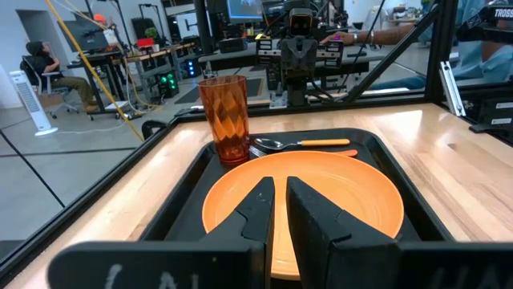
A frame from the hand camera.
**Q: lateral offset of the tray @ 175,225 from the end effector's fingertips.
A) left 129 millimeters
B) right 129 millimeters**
A

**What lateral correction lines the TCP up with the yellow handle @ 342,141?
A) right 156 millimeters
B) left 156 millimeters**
A

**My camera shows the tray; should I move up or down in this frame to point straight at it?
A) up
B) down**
B

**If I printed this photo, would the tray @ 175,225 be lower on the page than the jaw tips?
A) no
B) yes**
B

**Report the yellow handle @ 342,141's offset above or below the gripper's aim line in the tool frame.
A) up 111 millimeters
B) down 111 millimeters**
B

